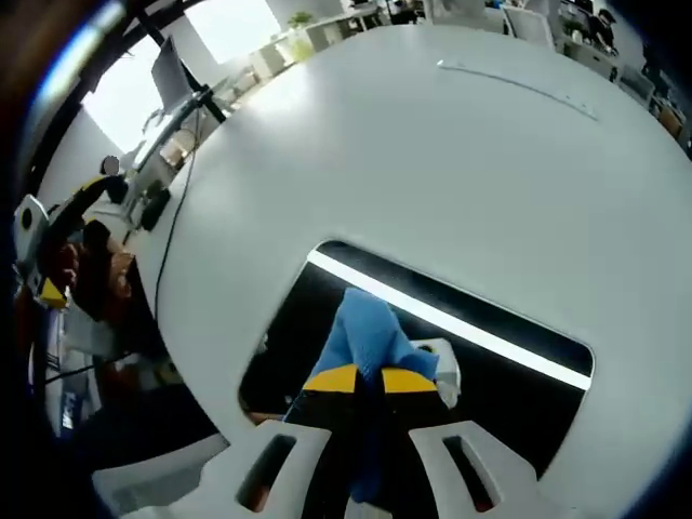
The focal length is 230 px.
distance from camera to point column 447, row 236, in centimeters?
15.2
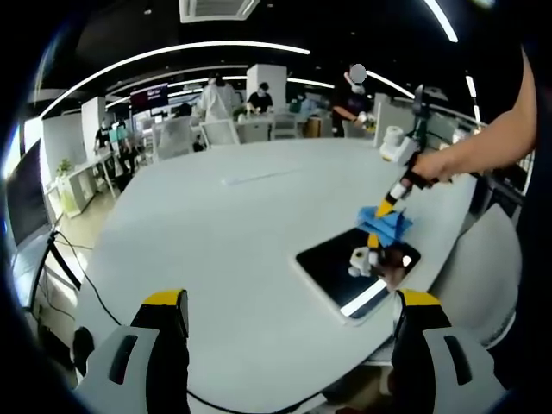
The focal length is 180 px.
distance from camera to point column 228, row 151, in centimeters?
98.7
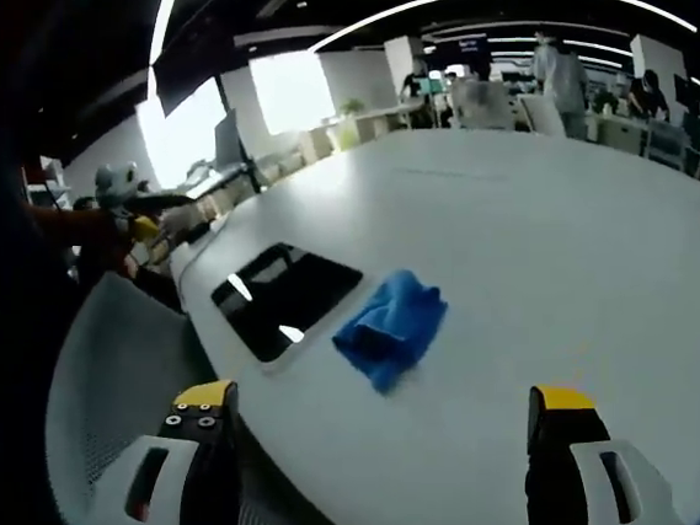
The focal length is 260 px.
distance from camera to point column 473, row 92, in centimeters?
161.6
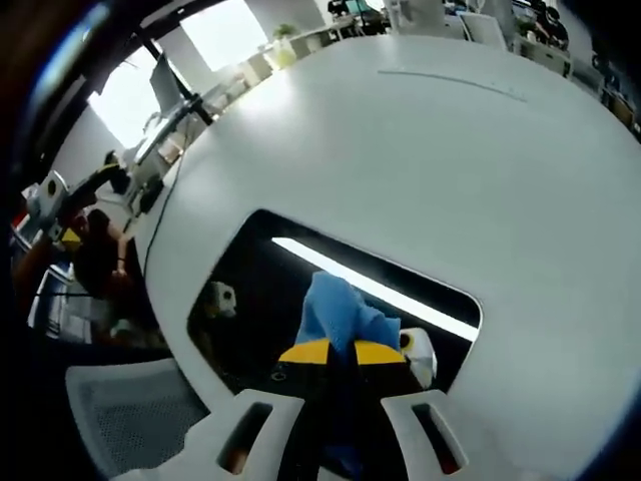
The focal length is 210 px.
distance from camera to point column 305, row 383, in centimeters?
6.5
